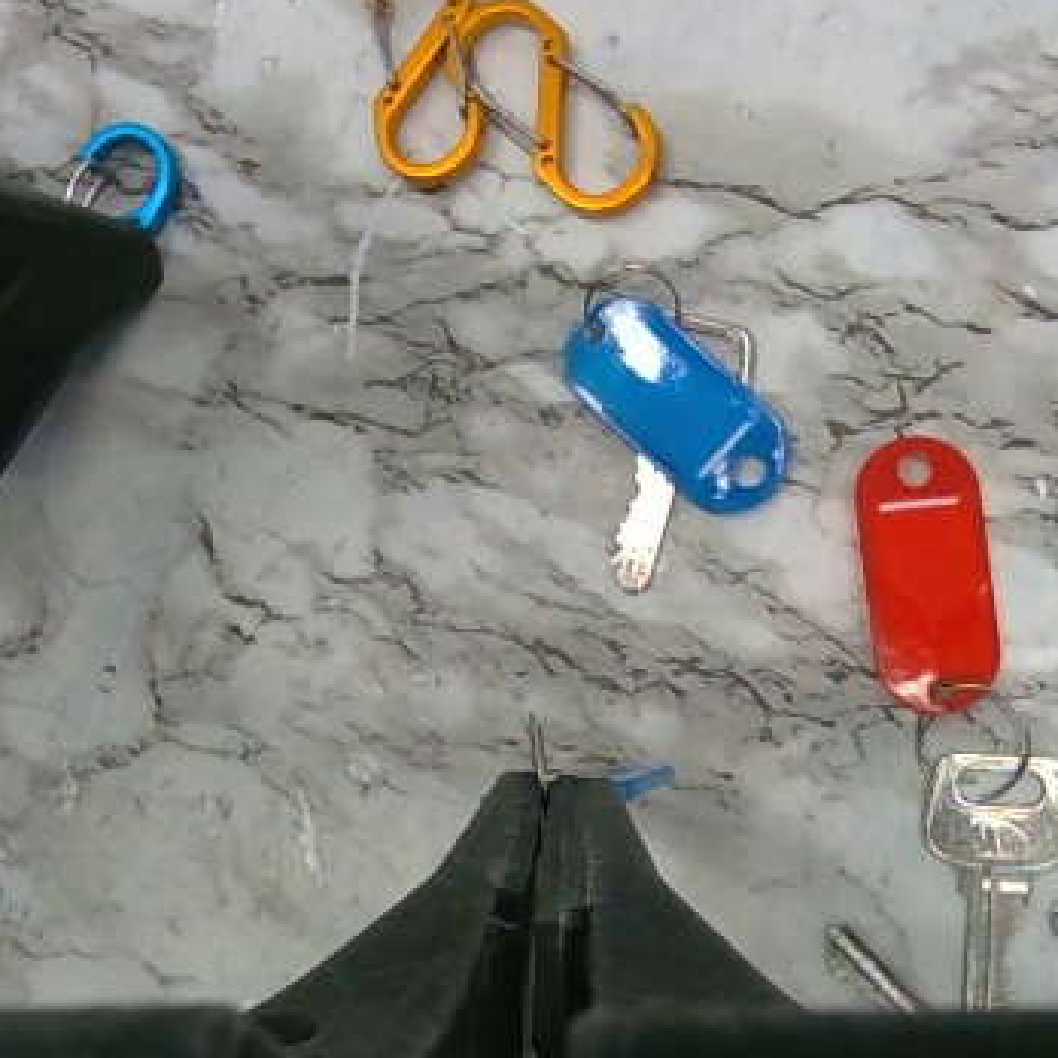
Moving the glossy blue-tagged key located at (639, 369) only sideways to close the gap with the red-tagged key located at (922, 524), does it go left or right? right
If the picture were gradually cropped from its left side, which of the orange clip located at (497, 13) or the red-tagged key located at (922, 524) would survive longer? the red-tagged key
